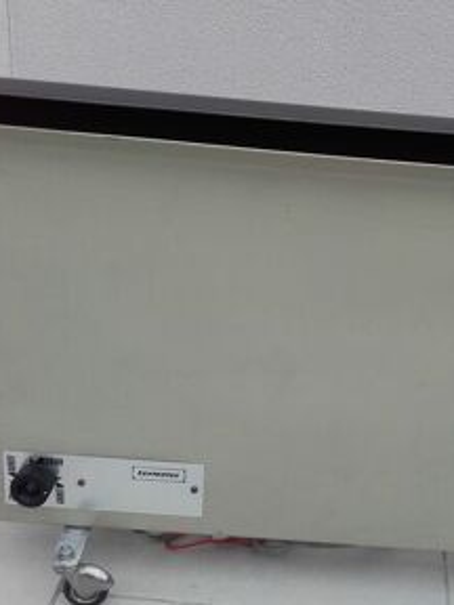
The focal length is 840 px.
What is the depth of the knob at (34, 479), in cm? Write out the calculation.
Edge pixels: (34, 456), (34, 508)
Actual size ≈ 5.4 cm
Size in pixels = 508 - 456 = 52 px
Distance = focal length * actual size / size in pixels = 840 * 5.4 / 52 = 87.2 cm
